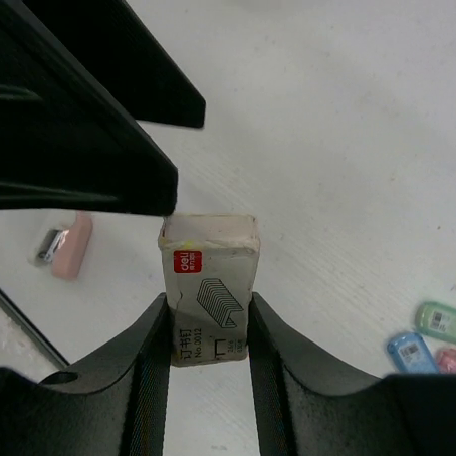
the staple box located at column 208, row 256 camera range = 115 millimetres.
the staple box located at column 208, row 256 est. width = 27 millimetres.
